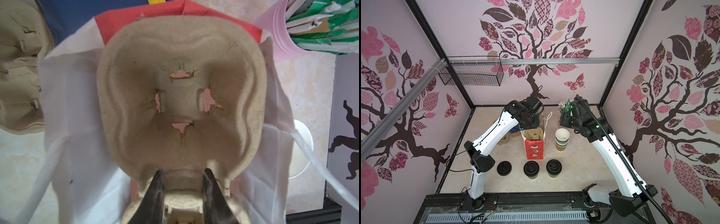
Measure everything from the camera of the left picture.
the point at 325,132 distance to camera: 420 mm
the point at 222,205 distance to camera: 62 mm
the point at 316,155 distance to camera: 421 mm
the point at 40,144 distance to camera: 285 mm
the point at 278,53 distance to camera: 232 mm
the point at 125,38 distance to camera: 71 mm
